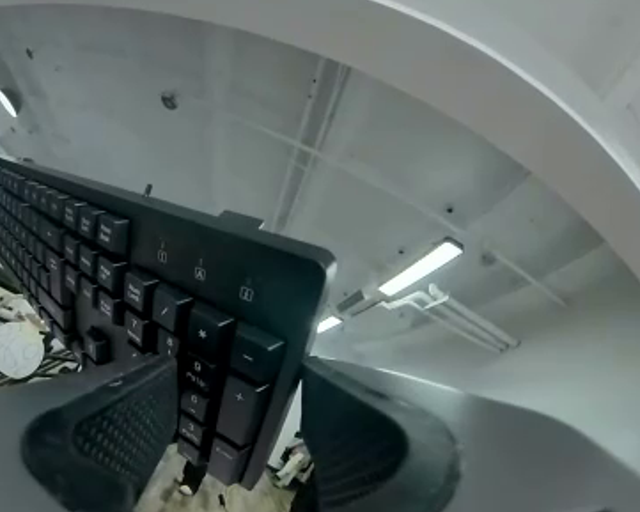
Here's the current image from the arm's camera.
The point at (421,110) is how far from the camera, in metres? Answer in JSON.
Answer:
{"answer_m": 2.048}
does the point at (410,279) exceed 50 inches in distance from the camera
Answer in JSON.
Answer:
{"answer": true}
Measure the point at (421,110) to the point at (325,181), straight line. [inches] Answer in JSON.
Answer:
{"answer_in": 53.1}
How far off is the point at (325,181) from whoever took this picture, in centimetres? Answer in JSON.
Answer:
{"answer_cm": 309.9}
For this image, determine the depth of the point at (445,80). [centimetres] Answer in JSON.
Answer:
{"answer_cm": 71.0}
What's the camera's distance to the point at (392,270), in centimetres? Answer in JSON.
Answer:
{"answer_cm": 391.6}
